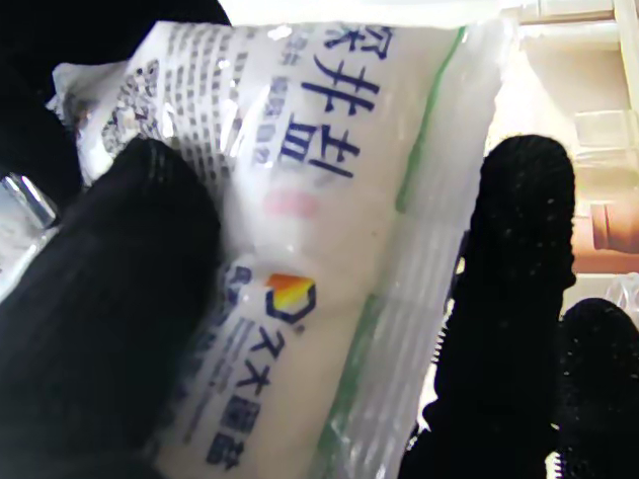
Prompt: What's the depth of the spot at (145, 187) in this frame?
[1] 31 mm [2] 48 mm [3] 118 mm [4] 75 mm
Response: [4]

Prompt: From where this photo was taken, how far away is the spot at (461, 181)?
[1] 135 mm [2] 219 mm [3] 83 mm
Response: [3]

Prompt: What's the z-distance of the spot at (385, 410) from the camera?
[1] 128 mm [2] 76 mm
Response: [2]

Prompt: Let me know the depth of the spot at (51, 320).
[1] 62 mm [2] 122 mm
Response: [1]

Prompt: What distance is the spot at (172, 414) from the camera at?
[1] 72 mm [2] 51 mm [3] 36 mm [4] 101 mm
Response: [1]

